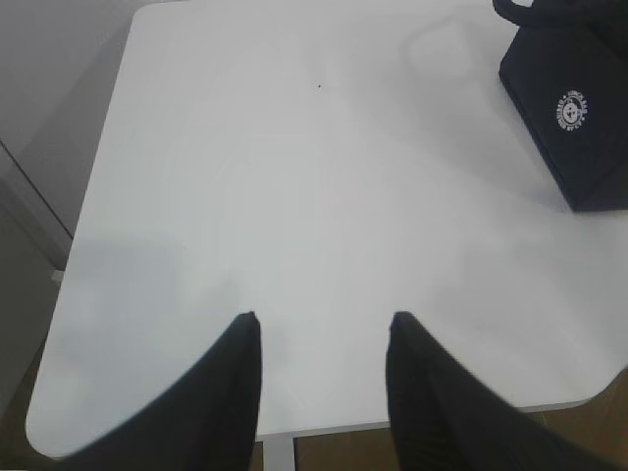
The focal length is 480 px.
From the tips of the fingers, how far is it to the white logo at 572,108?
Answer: 0.400 m.
